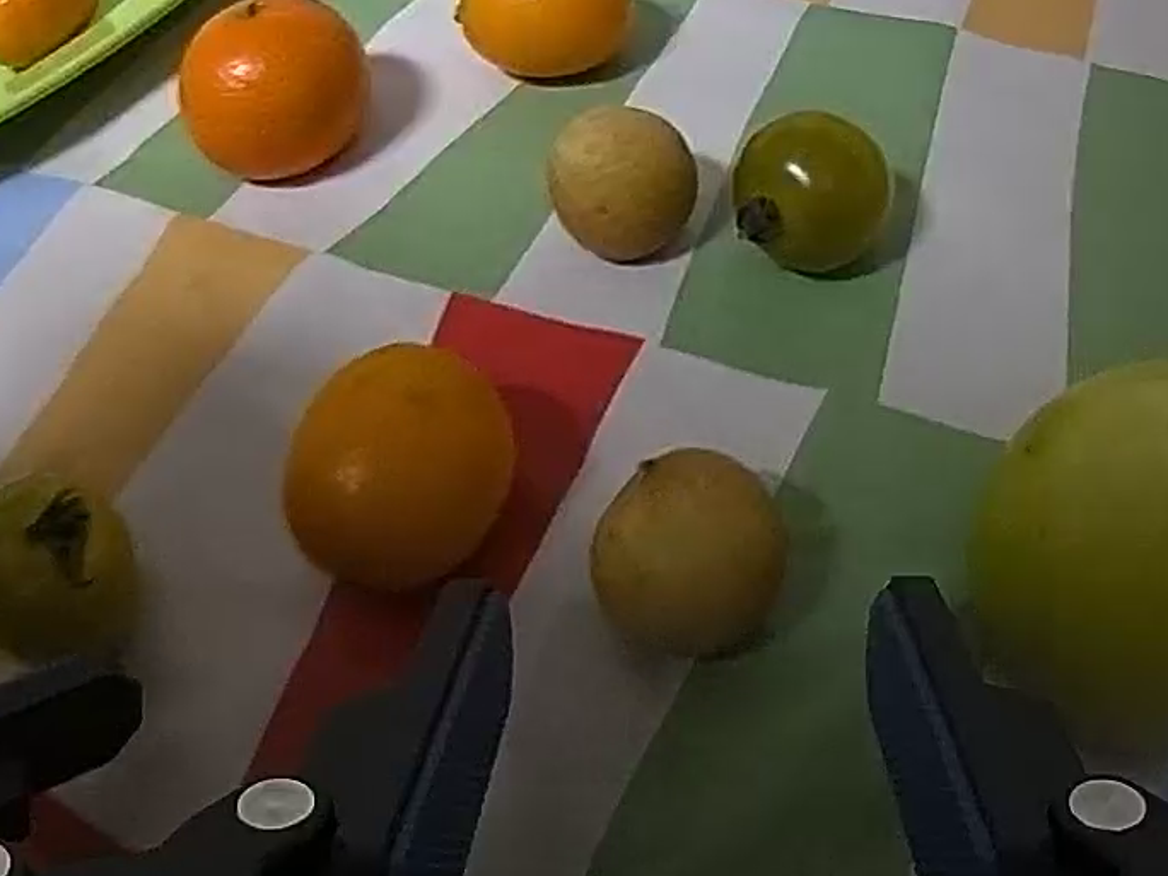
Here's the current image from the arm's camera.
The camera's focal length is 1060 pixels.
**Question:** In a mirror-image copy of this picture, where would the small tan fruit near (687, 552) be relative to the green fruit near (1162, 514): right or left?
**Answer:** Right

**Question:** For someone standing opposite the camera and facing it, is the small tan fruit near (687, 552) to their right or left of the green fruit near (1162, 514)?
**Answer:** Right

